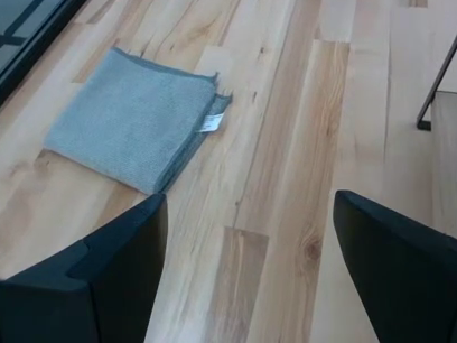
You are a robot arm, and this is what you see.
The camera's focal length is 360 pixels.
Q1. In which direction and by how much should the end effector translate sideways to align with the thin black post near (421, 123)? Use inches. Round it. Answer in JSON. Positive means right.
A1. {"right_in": 8}

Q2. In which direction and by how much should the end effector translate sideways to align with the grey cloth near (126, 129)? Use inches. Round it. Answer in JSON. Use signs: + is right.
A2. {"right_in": -4}

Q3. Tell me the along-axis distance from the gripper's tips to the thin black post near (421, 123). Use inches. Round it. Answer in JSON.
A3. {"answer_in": 10}

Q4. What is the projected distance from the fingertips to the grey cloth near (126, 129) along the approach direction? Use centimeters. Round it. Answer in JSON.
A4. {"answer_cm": 27}

